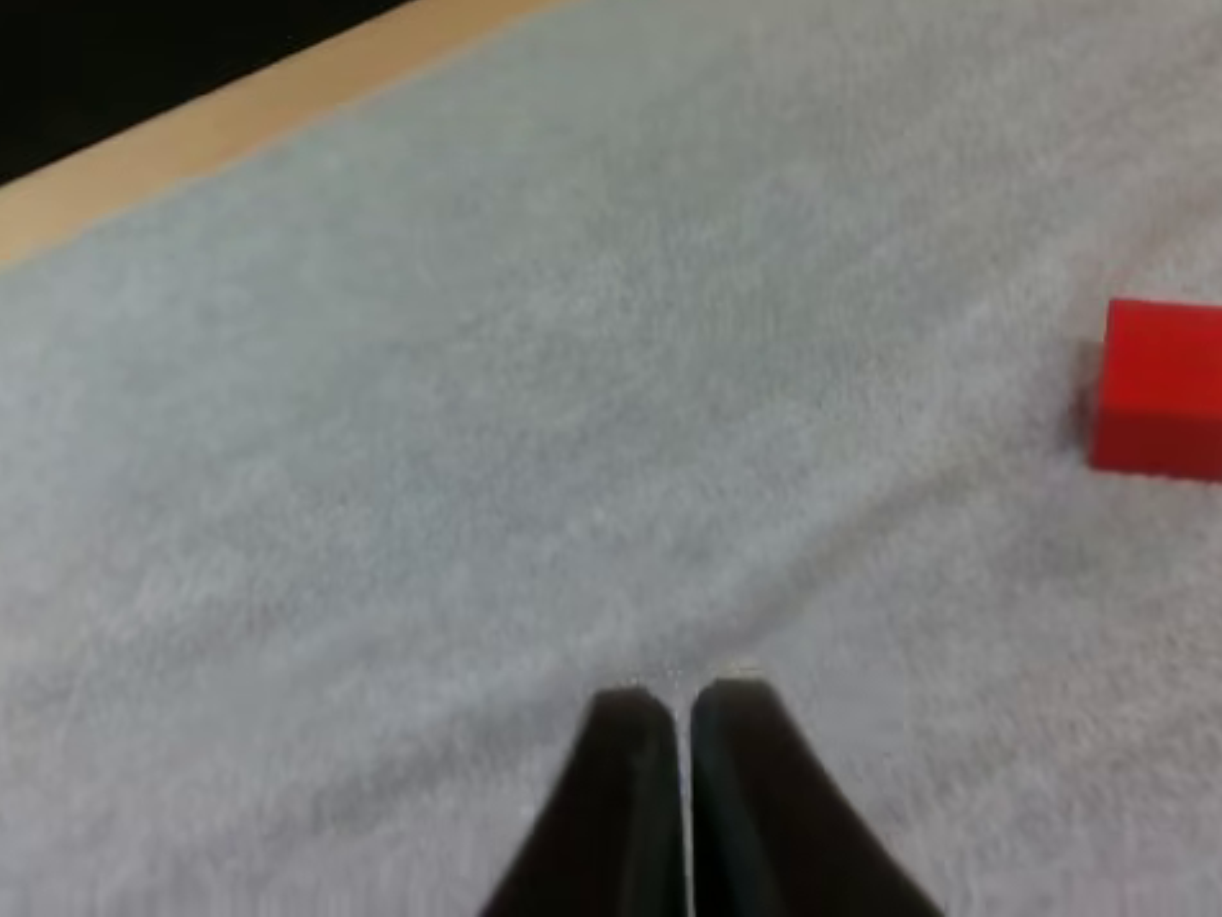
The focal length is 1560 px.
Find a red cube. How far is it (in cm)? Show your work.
Pixel: (1171, 376)
Opposite edges: (1161, 473), (1178, 304)
Apparent span = sqrt((1178 - 1161)^2 + (473 - 304)^2) = 170 px
True span: about 5.1 cm
Distance from the camera = focal length * true span / apparent span = 1560 * 5.1 / 170 = 46.8 cm
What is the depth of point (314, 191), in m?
0.631
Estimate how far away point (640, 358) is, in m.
0.547
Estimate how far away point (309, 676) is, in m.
0.494
